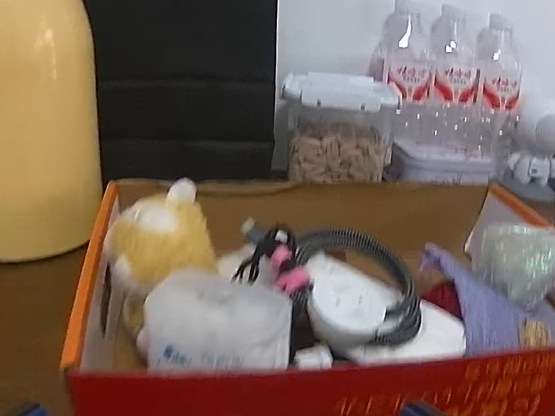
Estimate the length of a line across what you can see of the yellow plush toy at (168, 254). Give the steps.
Real size ~ 5.6 cm
Opposite edges: (110, 271), (211, 242)
Size in the image = sqrt((211 - 110)**2 + (271 - 242)**2) = 105 px
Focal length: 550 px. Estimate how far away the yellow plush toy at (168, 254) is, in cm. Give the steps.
Distance from the camera = focal length * real size / size in the image = 550 * 5.6 / 105 = 29.3 cm
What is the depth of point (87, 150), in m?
0.456
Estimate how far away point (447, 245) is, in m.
0.467
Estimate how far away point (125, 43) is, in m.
0.510
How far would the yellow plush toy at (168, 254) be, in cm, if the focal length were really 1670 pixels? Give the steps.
Distance from the camera = focal length * real size / size in the image = 1670 * 5.6 / 105 = 89.1 cm
